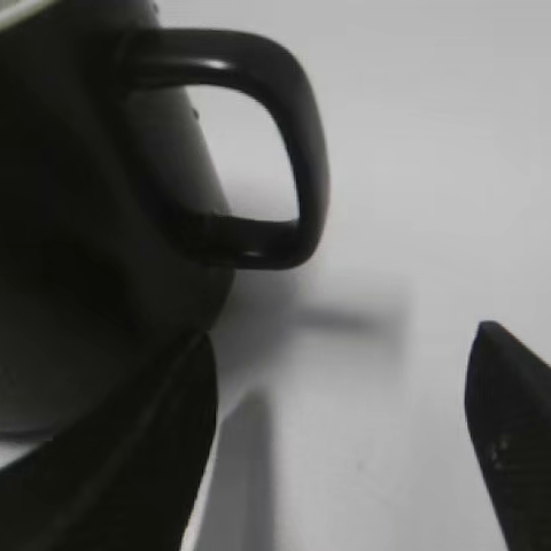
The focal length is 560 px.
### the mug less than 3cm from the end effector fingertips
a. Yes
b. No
b. No

